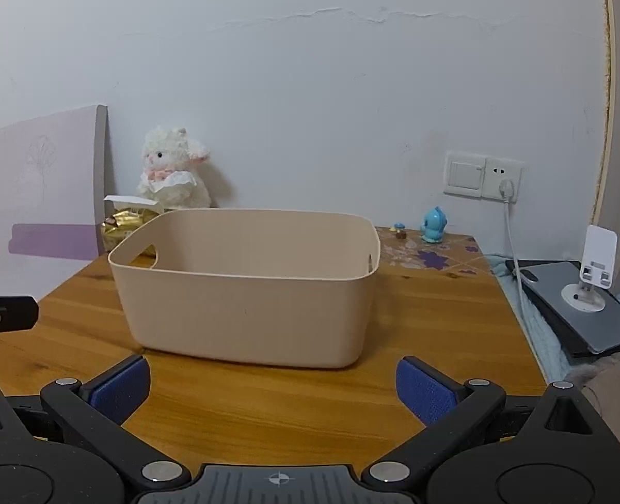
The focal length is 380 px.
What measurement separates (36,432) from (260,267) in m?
0.498

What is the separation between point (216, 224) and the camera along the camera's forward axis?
1.803 ft

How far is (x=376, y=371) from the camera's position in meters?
0.409

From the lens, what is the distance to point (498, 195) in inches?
30.18

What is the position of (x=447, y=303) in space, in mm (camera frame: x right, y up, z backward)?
(205, -75, -545)

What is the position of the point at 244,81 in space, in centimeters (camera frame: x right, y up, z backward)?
(-13.3, 36.4, -75.8)

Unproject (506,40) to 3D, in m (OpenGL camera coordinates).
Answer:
(0.414, 0.440, -0.640)

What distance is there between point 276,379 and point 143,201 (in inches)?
17.33

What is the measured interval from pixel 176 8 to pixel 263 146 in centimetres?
38.8

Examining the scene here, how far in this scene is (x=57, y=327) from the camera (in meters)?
0.456

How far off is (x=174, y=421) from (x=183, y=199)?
1.701 feet

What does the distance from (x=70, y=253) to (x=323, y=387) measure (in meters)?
0.797

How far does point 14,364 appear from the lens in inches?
14.57

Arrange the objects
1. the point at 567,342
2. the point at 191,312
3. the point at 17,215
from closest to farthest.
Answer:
the point at 191,312 < the point at 567,342 < the point at 17,215

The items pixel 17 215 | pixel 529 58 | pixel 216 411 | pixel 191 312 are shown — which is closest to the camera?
pixel 216 411

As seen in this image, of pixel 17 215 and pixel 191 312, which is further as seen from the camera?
pixel 17 215

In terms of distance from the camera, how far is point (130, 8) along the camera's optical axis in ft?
2.317

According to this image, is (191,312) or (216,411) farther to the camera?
(191,312)

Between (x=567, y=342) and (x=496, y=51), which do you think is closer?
(x=567, y=342)

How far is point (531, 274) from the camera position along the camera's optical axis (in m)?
0.706

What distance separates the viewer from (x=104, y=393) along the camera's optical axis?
8.9 cm

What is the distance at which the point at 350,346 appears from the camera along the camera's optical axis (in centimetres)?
38.8

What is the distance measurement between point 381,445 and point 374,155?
606 mm
